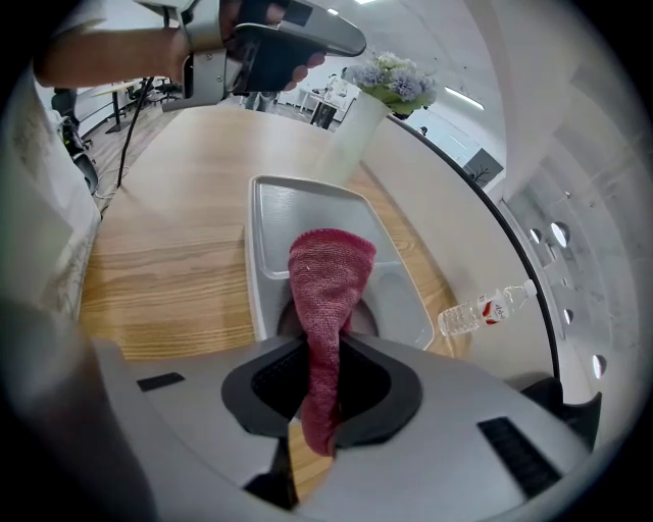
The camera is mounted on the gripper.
- What's the straight distance from the spot at pixel (439, 280) over to the cloth at (327, 285)? (Unit: inches)
- Roughly 18.2 inches
- depth check: the cloth at (327, 285) beyond the box at (272, 219)? True or false?
- False
- Hey, which is nearer the camera, the spot at pixel (236, 352) or the spot at pixel (452, 304)?
- The spot at pixel (236, 352)
- Pick the nearer of the spot at pixel (359, 289) and the spot at pixel (439, 280).
- The spot at pixel (359, 289)
